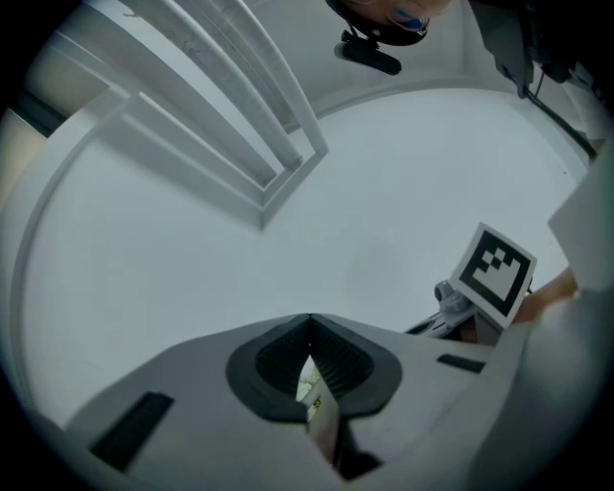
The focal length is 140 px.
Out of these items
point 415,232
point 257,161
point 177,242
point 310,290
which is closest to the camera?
point 177,242

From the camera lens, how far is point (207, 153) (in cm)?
60.5

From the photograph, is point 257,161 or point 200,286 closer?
point 200,286

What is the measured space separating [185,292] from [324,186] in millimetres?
807

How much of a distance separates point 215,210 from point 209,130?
18.95 inches

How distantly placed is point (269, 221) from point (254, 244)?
6.91 inches

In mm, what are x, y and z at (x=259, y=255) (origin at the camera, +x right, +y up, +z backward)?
(-280, -71, -832)

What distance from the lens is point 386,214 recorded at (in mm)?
572

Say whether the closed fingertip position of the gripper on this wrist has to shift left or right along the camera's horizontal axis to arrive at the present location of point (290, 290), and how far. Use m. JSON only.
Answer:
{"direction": "left", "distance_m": 0.088}

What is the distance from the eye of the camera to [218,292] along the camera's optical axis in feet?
1.735

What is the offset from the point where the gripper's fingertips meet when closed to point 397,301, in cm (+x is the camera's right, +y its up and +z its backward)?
(32.5, -15.9, -34.9)

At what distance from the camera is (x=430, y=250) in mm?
450

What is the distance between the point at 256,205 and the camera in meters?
0.917

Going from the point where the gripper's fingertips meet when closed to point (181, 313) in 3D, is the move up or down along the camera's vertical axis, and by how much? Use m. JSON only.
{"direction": "down", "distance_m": 0.181}

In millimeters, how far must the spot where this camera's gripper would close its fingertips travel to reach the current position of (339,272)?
508

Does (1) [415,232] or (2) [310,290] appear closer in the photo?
(1) [415,232]

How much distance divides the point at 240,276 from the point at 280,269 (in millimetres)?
204

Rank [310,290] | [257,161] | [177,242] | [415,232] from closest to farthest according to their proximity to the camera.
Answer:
[177,242] < [415,232] < [310,290] < [257,161]

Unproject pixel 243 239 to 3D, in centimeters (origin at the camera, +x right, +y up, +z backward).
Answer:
(-34.1, 2.4, -74.1)

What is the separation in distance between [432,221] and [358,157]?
0.518 metres

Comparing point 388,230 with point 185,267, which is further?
point 388,230

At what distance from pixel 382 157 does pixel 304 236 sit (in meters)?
0.597

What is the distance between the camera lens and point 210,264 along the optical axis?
53.2 centimetres

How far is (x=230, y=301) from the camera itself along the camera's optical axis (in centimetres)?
57.0

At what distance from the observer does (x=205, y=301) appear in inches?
18.35

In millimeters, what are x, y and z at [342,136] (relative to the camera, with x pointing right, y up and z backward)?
(246, 728, -835)

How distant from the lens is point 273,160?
3.072 feet
